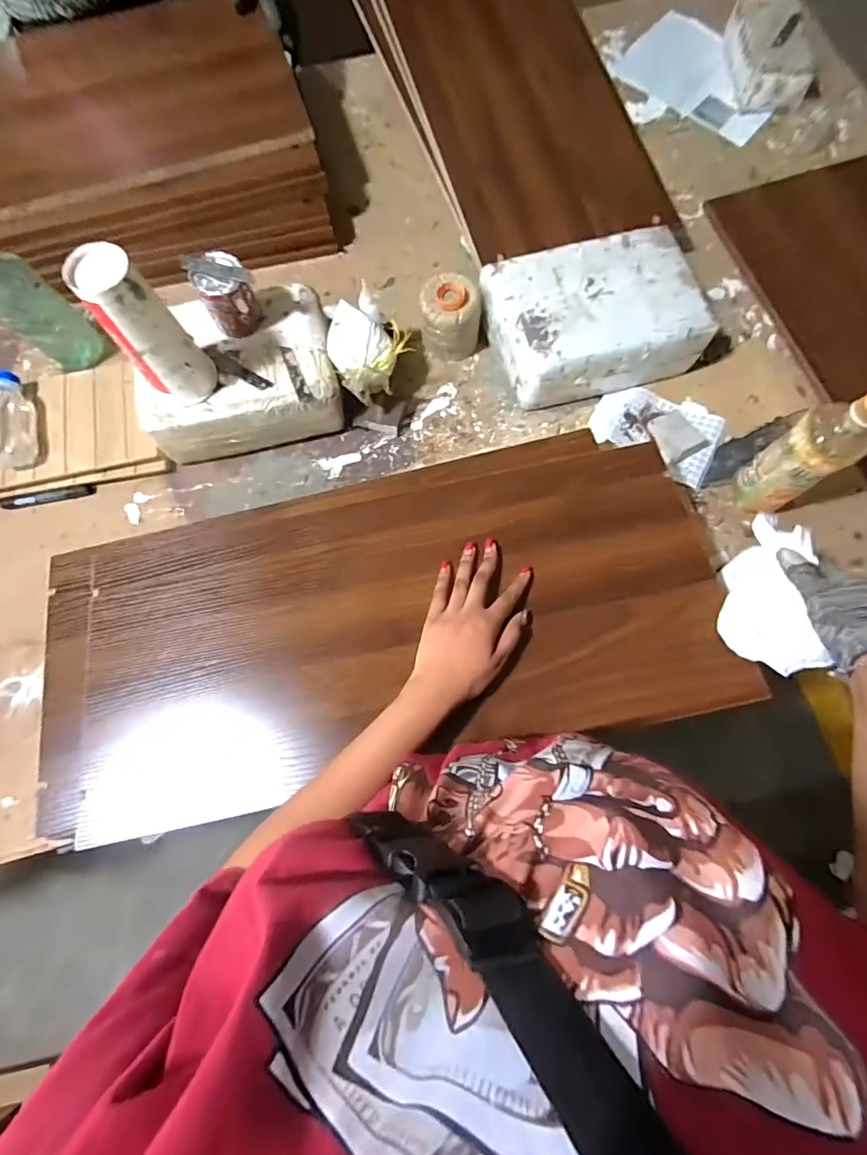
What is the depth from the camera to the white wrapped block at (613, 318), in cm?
69.4
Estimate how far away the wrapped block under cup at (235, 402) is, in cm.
67.6
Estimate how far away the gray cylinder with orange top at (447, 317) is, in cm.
70.7
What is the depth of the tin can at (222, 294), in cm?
60.9
